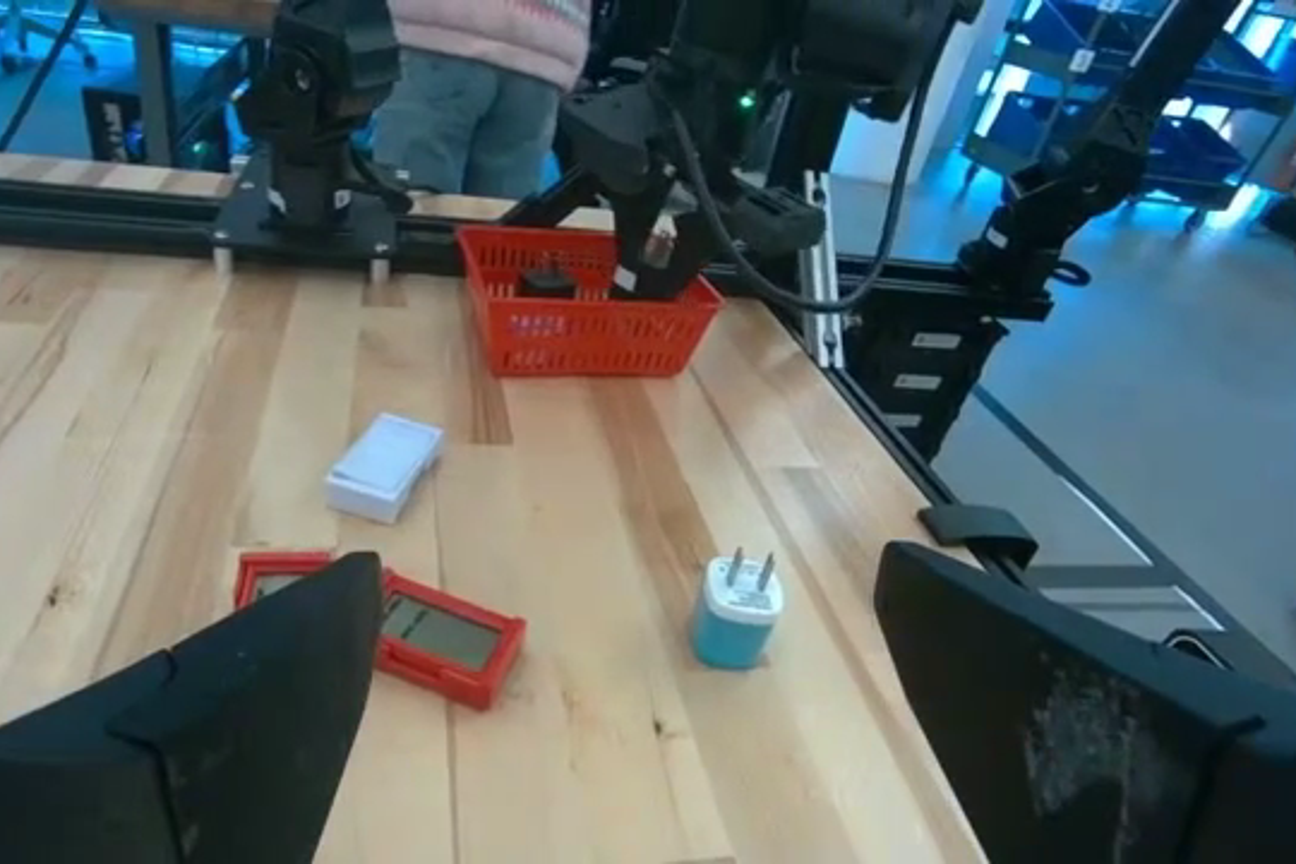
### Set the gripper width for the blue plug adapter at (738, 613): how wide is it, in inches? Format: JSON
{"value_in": 1.2}

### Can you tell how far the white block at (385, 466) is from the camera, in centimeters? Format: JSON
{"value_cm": 36.4}

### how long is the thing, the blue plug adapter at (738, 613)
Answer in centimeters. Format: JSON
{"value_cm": 4.6}

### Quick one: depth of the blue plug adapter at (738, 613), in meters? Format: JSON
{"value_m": 0.298}

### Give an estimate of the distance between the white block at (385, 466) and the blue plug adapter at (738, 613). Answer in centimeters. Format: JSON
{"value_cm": 17.3}

